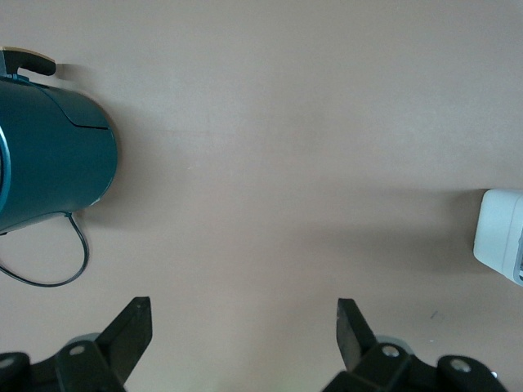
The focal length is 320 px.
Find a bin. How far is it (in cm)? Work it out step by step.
Location: (498, 237)
Opposite edges: (498, 189), (498, 272)
Span in the image = 272 - 189 = 83 px
Actual span ≈ 14.7 cm
Depth = focal length × actual span / span in the image = 320 × 14.7 / 83 = 56.7 cm
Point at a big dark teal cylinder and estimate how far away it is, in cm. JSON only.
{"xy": [48, 156], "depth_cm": 42.5}
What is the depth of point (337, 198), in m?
0.601
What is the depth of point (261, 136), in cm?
59.0
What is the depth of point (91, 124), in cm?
53.4
